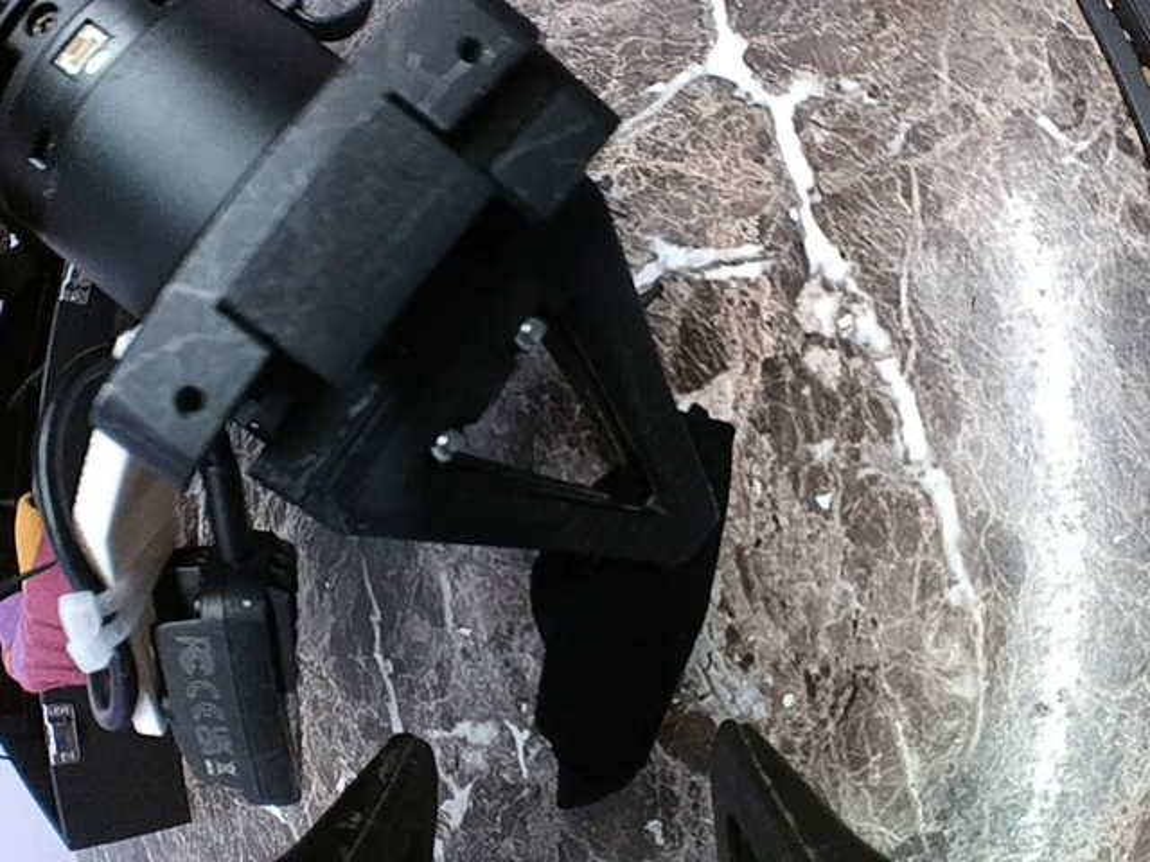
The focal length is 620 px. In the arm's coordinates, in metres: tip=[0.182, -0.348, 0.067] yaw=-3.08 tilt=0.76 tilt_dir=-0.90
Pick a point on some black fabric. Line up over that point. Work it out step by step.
Black fabric: pixel (617, 620)
Spot straight below the gripper: (681, 688)
Gap right in the picture ≈ -0.013 m
Gap up in the picture ≈ 0.018 m
Picture right, in the arm's axes = (cos(yaw), sin(yaw)) = (cos(-3.08), sin(-3.08)) = (-0.998, -0.062)
Picture up, in the arm's axes = (-sin(yaw), cos(yaw)) = (0.062, -0.998)
Move = gap right × picture right + gap up × picture up = -0.013 × (-0.998, -0.062) + 0.018 × (0.062, -0.998) = (0.014, -0.017) m
Target = tip + move = (0.182, -0.348) + (0.014, -0.017) = (0.196, -0.365) m
Distance to move = √(0.014² + (-0.017)²) = 0.022 m
Lined up to begin with (within 0.02 m)? 0.022 ≥ 0.02, so no
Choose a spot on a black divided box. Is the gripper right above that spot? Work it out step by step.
Black divided box: pixel (105, 785)
Spot straight below the gripper: (681, 688)
Gap right in the picture ≈ -0.265 m
Gap up in the picture ≈ -0.093 m
Picture right, in the arm's axes = (cos(yaw), sin(yaw)) = (cos(-3.08), sin(-3.08)) = (-0.998, -0.062)
Picture up, in the arm's axes = (-sin(yaw), cos(yaw)) = (0.062, -0.998)
Move = gap right × picture right + gap up × picture up = -0.265 × (-0.998, -0.062) + (-0.093) × (0.062, -0.998) = (0.259, 0.109) m
Target = tip + move = (0.182, -0.348) + (0.259, 0.109) = (0.441, -0.239) m
Distance to move = √(0.259² + 0.109²) = 0.281 m
Lined up (within 0.02 m)? 0.281 ≥ 0.02, so no
